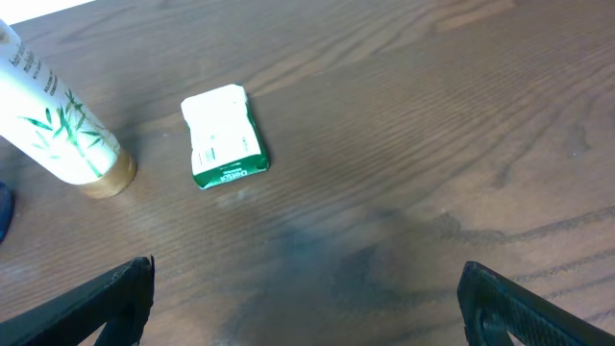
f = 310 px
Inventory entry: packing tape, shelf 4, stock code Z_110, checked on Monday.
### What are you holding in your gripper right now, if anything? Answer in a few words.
Nothing at all

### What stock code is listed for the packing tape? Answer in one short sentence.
The stock code for the packing tape is Z_110.

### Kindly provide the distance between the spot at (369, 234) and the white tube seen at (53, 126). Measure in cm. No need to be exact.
22

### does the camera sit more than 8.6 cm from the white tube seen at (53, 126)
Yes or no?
yes

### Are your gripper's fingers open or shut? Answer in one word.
Open

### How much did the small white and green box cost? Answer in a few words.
Can't tell from the photo

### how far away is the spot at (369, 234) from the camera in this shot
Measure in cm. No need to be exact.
21

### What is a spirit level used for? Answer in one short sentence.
A spirit level is used to check whether a surface is truly horizontal or vertical.

